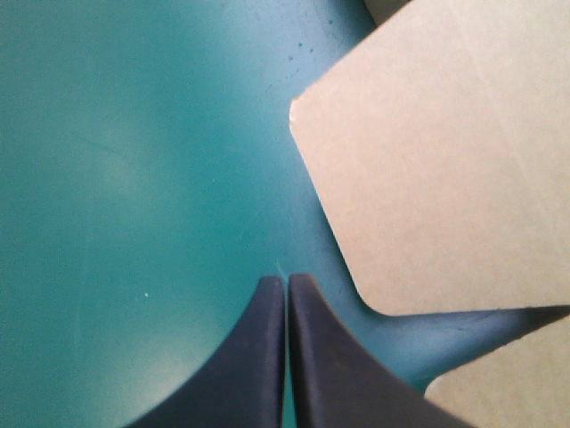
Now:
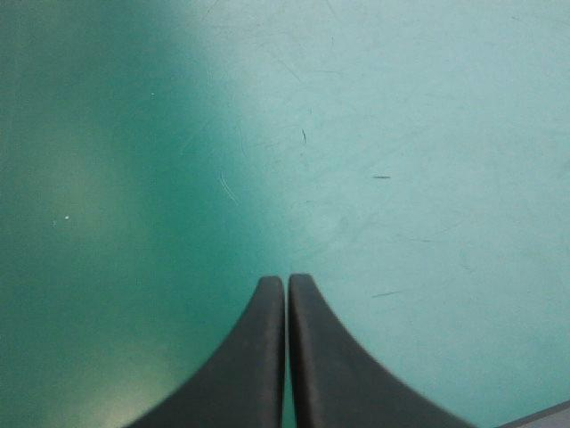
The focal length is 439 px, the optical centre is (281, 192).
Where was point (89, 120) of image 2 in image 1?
[161, 202]
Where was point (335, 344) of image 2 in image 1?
on the gripper
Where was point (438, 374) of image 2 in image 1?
out of view
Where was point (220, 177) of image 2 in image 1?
[277, 260]
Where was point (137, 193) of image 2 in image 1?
[206, 272]
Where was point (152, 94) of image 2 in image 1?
[215, 178]
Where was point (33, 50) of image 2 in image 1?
[108, 132]
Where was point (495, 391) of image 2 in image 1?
out of view
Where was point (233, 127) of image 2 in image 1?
[287, 212]
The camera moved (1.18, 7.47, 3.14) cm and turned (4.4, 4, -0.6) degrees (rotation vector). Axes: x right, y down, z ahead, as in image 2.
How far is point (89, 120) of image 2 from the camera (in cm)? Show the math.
In image 1: (161, 202)
Lens distortion: small
With the camera's turn undone = (161, 202) rotated by (-4.4, -4, 0.6) degrees = (126, 235)
Parallax in y = 235 − 120 = 115 px
Pixels from centre = 235 − 192 = 43 px
Depth = (focal length × move down − pixels from centre × move ahead) / parallax = (439 × 7.47 − 43 × 3.14) / 115 = (3279.33 − 135.02) / 115 = 3144.31 / 115 = 27.3 cm
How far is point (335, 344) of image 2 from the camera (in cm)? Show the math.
In image 1: it moves with the camera, so can't triangulate
Estimated depth ≈ 8.2 cm
